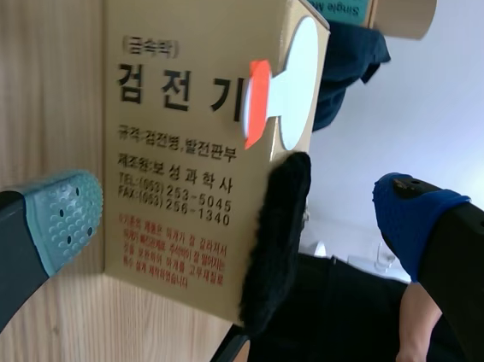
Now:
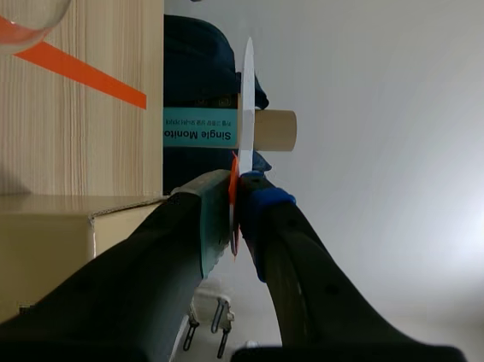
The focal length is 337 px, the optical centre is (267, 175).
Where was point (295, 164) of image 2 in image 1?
[406, 70]
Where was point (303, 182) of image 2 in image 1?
[411, 92]
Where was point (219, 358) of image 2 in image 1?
hidden
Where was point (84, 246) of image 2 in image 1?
[280, 16]
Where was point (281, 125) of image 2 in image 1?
[418, 5]
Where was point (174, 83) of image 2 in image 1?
out of view
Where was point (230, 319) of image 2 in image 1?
[305, 219]
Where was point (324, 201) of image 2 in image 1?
[429, 117]
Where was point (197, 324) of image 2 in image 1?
hidden
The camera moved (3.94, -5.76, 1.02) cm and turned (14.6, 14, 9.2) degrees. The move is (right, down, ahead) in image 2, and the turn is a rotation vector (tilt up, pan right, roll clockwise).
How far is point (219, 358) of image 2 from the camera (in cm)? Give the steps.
In image 1: hidden, so can't triangulate
Estimated depth ≈ 241.1 cm
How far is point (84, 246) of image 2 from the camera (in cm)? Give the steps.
In image 1: (280, 16)
Lens distortion: small
Corrected for the turn = (280, 16) rotated by (-14.6, -14, -9.2) degrees = (181, 115)
Disparity in y = 115 − 246 = -131 px
Pixels from centre = 115 − 175 = -60 px
Depth = (focal length × move down − pixels from centre × move ahead) / disparity = (337 × (-5.76) − (-60) × 1.02) / (-131) = (-1941.12 − (-61.2)) / (-131) = -1879.92 / (-131) = 14.4 cm
